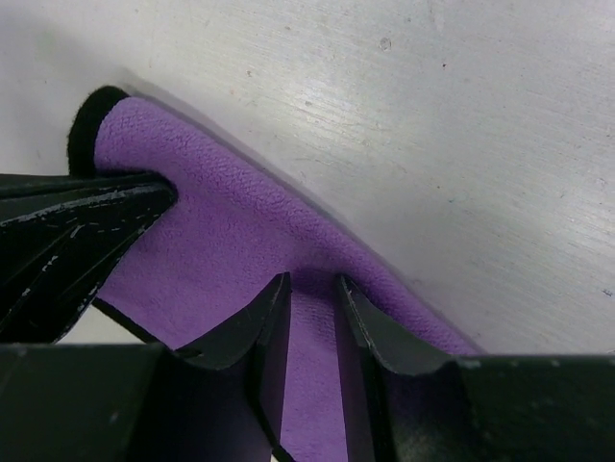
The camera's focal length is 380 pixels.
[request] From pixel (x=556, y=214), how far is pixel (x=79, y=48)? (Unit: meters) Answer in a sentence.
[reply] The distance is about 0.189 meters.
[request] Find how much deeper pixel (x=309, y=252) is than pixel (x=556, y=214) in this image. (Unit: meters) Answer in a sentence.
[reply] That's about 0.040 meters.
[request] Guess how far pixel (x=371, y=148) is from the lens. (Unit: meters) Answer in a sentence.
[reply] I'd estimate 0.125 meters.
